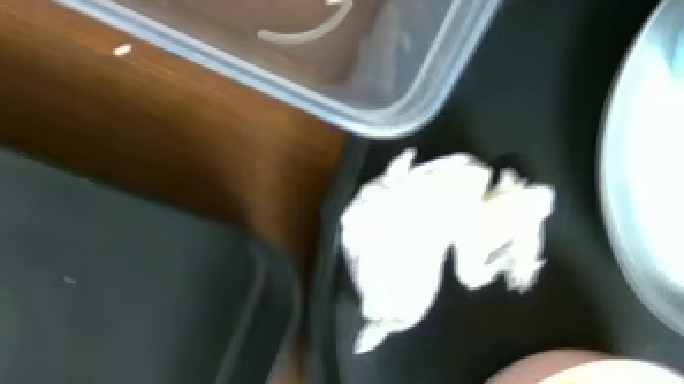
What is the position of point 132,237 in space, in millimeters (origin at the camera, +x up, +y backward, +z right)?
(-18, -294, -80)

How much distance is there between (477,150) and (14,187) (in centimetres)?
18.0

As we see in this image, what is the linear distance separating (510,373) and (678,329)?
7.8cm

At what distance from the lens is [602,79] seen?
316 millimetres

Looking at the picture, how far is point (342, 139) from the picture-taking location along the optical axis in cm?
30.4

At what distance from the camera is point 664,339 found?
0.340 meters

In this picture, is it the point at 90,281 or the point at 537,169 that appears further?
the point at 537,169

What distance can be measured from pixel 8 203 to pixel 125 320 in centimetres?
6.2

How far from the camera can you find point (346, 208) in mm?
288

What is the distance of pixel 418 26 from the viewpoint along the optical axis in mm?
232

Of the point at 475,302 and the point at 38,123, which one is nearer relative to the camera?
the point at 38,123

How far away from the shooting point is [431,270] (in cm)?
30.7

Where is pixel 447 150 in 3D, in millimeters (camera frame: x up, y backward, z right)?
(17, -309, 44)

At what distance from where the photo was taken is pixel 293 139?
0.986 ft

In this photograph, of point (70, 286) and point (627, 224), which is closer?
point (70, 286)

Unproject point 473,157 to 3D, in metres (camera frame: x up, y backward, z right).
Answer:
(0.014, -0.311, 0.055)

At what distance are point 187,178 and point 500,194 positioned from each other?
0.127 meters

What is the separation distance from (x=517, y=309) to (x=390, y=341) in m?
0.059

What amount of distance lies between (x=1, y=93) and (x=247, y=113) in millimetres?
88

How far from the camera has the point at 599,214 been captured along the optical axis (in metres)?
0.325

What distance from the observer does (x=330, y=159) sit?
30.5 cm
